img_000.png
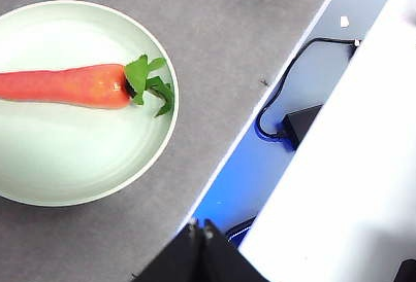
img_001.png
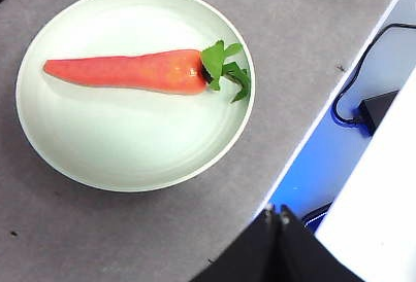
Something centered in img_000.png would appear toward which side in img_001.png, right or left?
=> right
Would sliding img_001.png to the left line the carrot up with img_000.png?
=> yes
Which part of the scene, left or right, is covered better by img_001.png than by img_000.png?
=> left
